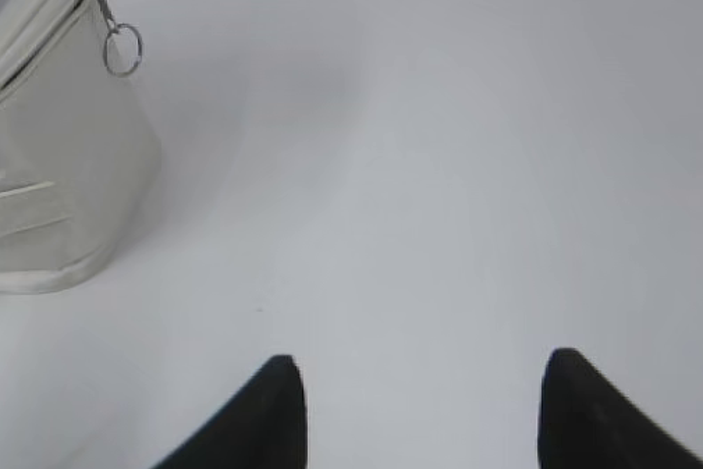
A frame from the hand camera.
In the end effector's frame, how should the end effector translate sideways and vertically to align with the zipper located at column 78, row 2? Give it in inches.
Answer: 6.6 in to the left, then 2.0 in up
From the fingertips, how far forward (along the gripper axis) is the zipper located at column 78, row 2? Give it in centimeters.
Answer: 27.0 cm
